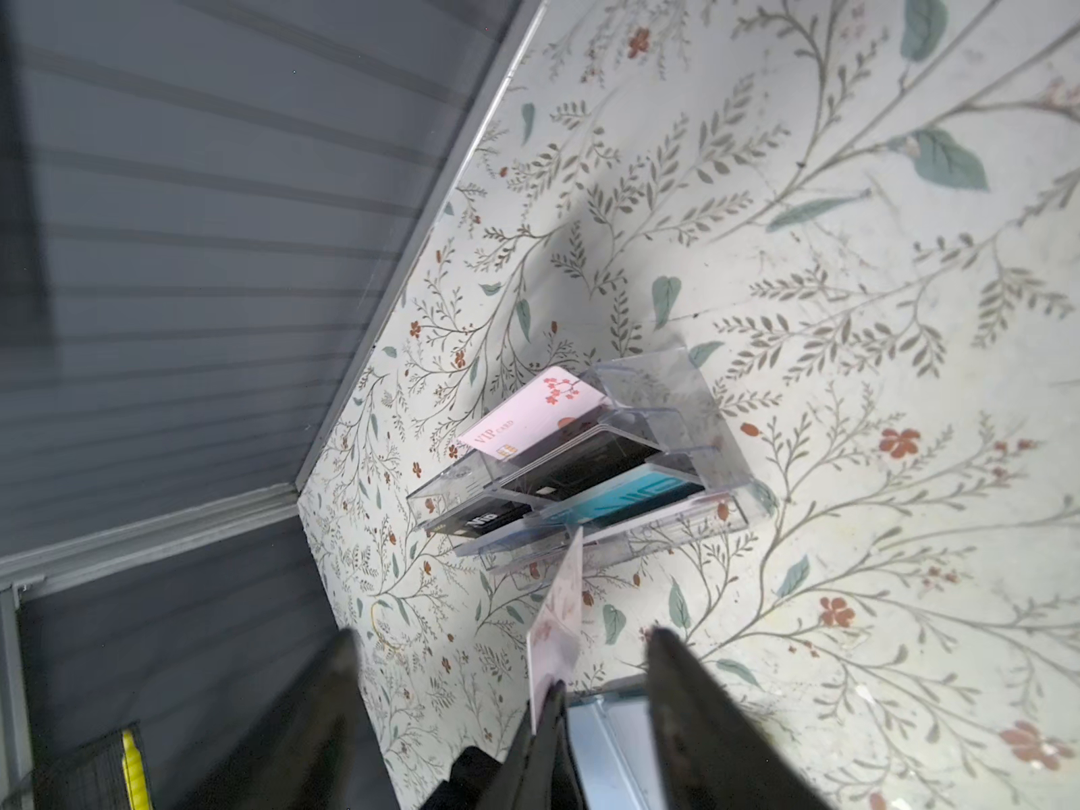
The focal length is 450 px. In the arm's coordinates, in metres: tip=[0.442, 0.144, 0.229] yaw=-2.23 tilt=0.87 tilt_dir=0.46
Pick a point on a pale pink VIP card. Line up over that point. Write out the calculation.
Pale pink VIP card: pixel (558, 397)
Where the gripper would land: (795, 458)
Error right in the picture ≈ -0.079 m
Error up in the picture ≈ 0.033 m
Picture right, in the arm's axes = (cos(yaw), sin(yaw)) = (cos(-2.23), sin(-2.23)) = (-0.612, -0.790)
Picture up, in the arm's axes = (-sin(yaw), cos(yaw)) = (0.790, -0.612)
Move = error right · picture right + error up · picture up = -0.079 · (-0.612, -0.790) + 0.033 · (0.790, -0.612) = (0.074, 0.042) m
Goal = tip + move = (0.442, 0.144) + (0.074, 0.042) = (0.516, 0.186) m
Distance to move = √(0.074² + 0.042²) = 0.085 m
Already lined up (within 0.02 m)? 0.085 ≥ 0.02, so no
